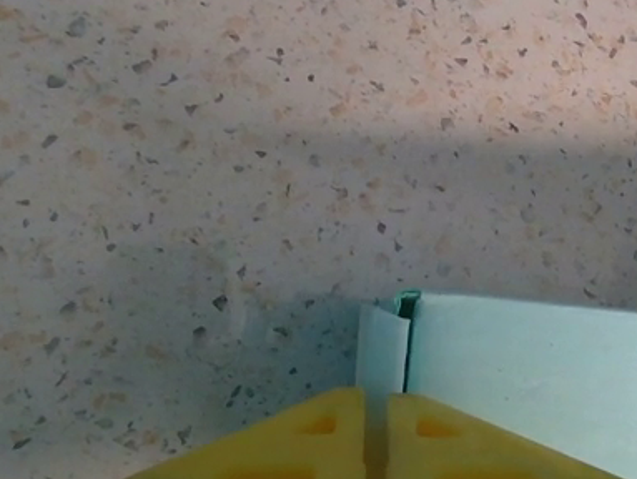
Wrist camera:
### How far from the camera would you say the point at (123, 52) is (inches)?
~5.0 inches

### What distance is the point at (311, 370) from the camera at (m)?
~0.133 metres

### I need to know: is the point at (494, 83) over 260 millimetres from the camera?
no

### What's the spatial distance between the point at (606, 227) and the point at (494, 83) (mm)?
~44 millimetres

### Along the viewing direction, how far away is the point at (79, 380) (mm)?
~122 millimetres

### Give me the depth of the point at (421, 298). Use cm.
~13.0 centimetres

